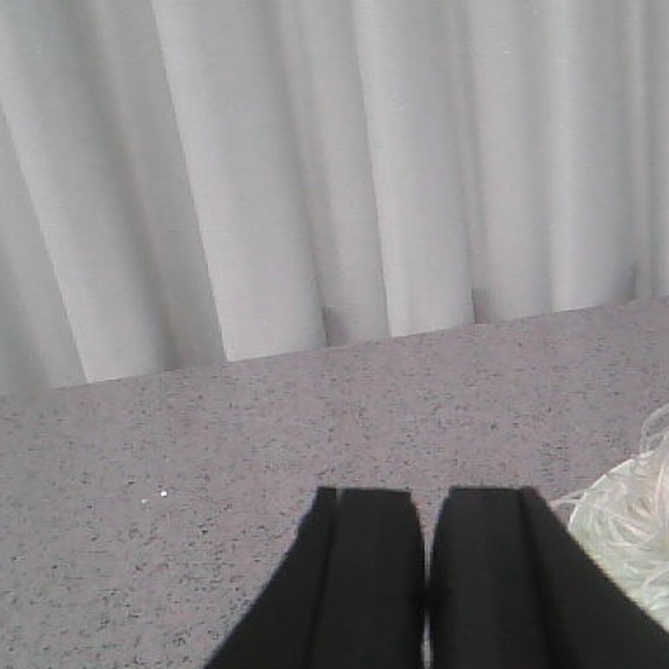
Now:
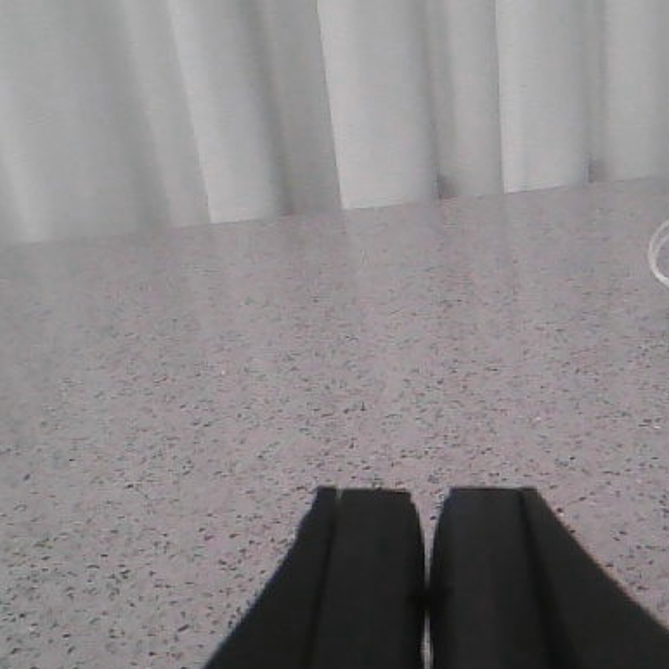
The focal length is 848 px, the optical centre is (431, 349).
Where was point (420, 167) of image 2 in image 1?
[304, 312]
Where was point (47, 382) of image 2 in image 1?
out of view
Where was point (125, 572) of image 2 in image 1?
out of view
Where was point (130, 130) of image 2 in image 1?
out of view
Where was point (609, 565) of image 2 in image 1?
out of view
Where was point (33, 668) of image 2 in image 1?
out of view
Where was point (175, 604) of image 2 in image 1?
out of view
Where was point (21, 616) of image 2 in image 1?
out of view
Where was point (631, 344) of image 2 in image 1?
hidden
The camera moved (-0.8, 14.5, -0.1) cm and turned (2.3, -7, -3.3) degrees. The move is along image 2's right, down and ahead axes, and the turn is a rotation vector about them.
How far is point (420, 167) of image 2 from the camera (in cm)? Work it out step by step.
Match in image 1: (304, 312)
Lens distortion: small
Corrected for the turn = (304, 312) rotated by (-2.3, 7, 3.3) degrees = (410, 342)
Shift in y = 342 - 167 = 175 px
Pixels from centre = 342 - 349 = -7 px
Depth = (focal length * move down - pixels from centre * move ahead) / shift = (848 * 14.5 - (-7) * (-0.1)) / 175 = (12296 - 0.7) / 175 = 12295.3 / 175 = 70.3 cm
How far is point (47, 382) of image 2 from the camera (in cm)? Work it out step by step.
Match in image 1: out of view, so can't triangulate
Estimated depth: about 42.4 cm
